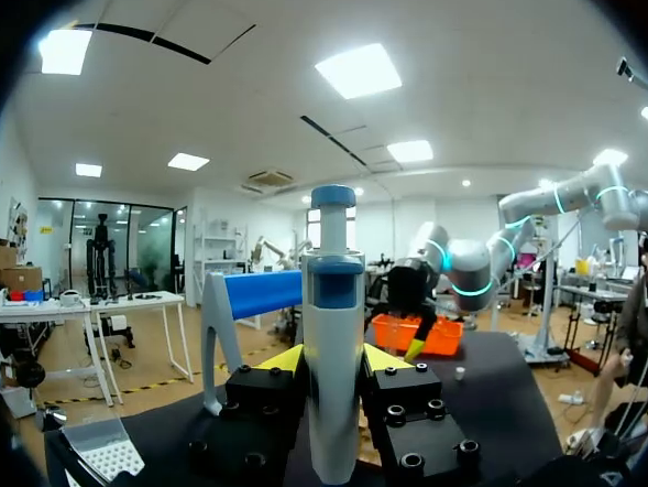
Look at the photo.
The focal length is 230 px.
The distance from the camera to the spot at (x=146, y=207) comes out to 4.4 meters.
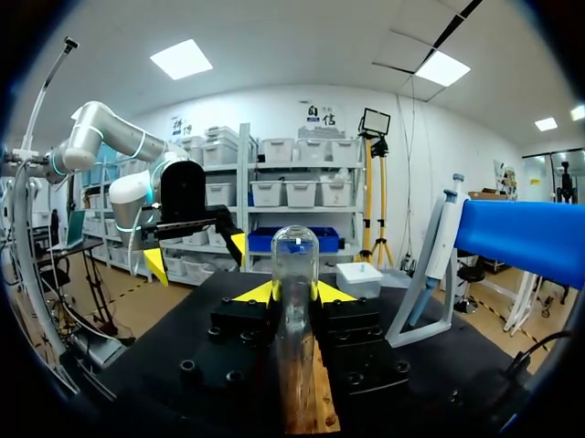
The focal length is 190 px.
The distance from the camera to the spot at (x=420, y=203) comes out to 2.3 meters.
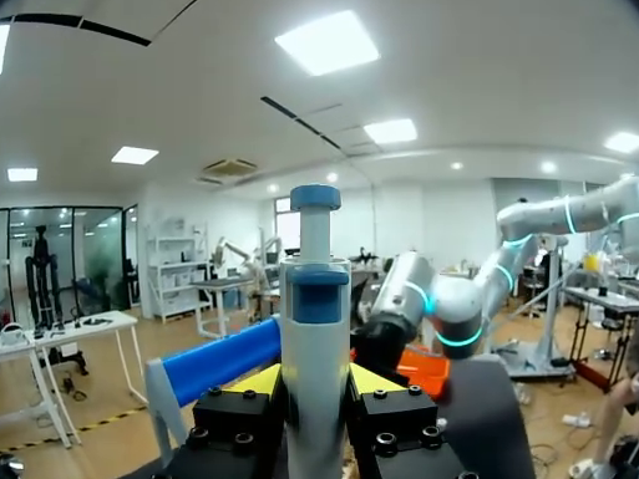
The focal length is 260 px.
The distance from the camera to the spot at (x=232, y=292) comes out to 5.1 meters.
